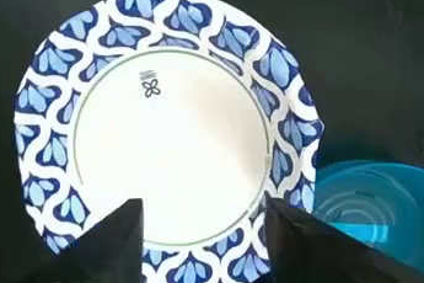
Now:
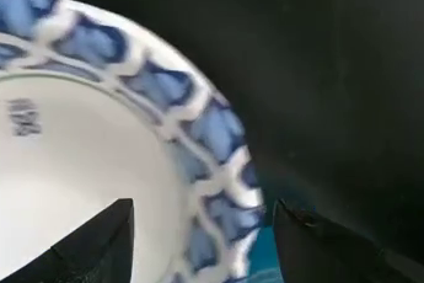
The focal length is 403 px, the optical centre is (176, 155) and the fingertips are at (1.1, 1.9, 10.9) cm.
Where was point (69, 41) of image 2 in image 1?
[175, 16]
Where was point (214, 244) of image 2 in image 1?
[289, 158]
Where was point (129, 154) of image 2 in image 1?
[223, 102]
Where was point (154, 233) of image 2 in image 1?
[250, 163]
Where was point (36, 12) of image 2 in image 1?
[154, 1]
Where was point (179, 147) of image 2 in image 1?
[257, 88]
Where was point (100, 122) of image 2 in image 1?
[201, 81]
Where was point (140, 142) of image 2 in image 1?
[232, 92]
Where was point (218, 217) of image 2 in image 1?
[289, 136]
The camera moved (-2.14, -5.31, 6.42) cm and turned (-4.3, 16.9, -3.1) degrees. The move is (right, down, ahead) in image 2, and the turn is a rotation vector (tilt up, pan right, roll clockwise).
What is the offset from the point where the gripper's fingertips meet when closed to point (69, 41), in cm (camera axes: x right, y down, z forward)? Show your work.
Same point in image 1: (175, 16)
Lens distortion: small
Corrected for the turn = (175, 16) rotated by (4.3, -16.9, 3.1) degrees = (60, -29)
Shift in y = -29 - 41 = -70 px
Pixels from centre = -29 - 155 = -184 px
Depth = (focal length × move down - pixels from centre × move ahead) / shift = (403 × (-5.31) - (-184) × 6.42) / (-70) = (-2139.93 - (-1181.28)) / (-70) = -958.65 / (-70) = 13.7 cm
Right of the camera = (x - centre x) × depth / focal length = (69 - 176) × 13.7 / 403 = -3.6 cm
Down from the camera = (y - centre y) × depth / focal length = (41 - 155) × 13.7 / 403 = -3.9 cm
Offset = (right, down, depth) - fingertips = (-3.6, -3.9, 13.7) - (1.1, 1.9, 10.9) = (-4.7, -5.8, 2.8) cm
Is that point where the fingertips would close? no
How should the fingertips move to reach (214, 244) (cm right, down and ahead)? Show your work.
Same point in image 1: (289, 158)
Lens distortion: small
Corrected for the turn = (289, 158) rotated by (4.3, -16.9, 3.1) degrees = (168, 131)
Shift in y = 131 - 244 = -113 px
Pixels from centre = 131 - 155 = -24 px
Depth = (focal length × move down - pixels from centre × move ahead) / shift = (403 × (-5.31) - (-24) × 6.42) / (-113) = (-2139.93 - (-154.08)) / (-113) = -1985.85 / (-113) = 17.6 cm
Right of the camera = (x - centre x) × depth / focal length = (214 - 176) × 17.6 / 403 = 1.7 cm
Down from the camera = (y - centre y) × depth / focal length = (244 - 155) × 17.6 / 403 = 3.9 cm
Offset = (right, down, depth) - fingertips = (1.7, 3.9, 17.6) - (1.1, 1.9, 10.9) = (0.6, 2.0, 6.7) cm
Is that point where the fingertips would close? no
